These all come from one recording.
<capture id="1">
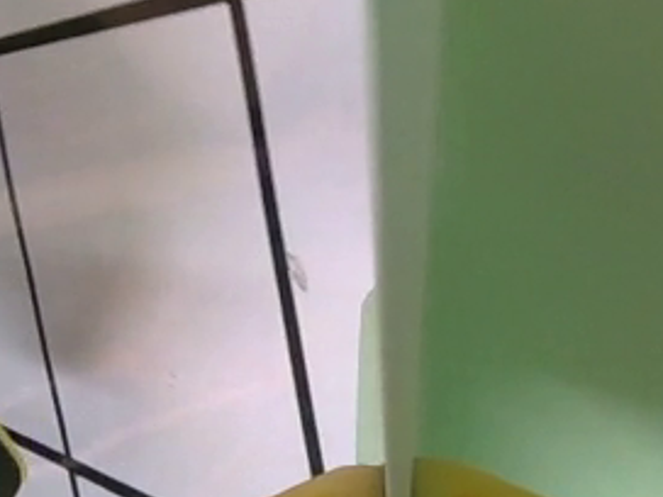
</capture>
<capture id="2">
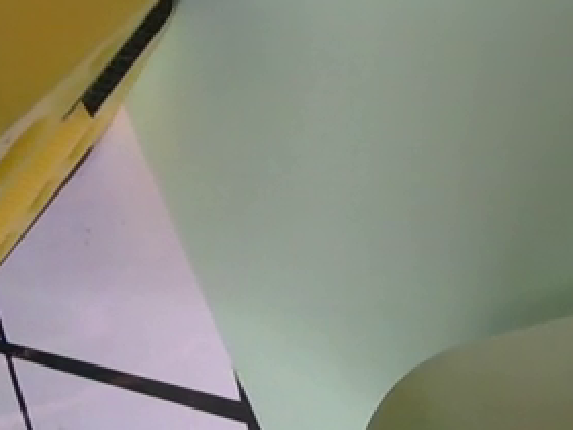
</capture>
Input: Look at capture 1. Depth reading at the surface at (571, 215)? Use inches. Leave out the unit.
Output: 3.8
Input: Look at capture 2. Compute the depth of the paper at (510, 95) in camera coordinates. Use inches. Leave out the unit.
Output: 3.3
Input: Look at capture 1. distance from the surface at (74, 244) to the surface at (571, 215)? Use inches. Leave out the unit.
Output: 5.3
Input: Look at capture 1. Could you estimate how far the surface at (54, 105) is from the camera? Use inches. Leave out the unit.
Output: 7.8
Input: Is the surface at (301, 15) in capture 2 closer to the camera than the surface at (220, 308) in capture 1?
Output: Yes.
